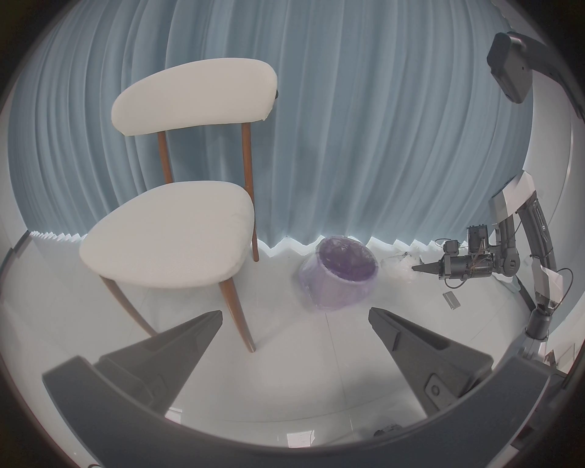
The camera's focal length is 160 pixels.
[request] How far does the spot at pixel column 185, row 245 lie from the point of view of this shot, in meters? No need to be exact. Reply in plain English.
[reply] The camera is separated from the spot at pixel column 185, row 245 by 0.22 meters.
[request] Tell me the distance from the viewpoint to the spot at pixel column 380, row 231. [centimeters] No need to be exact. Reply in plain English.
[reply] The spot at pixel column 380, row 231 lies at roughly 100 centimeters from the camera.
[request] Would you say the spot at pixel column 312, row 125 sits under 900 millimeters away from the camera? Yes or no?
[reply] Yes.
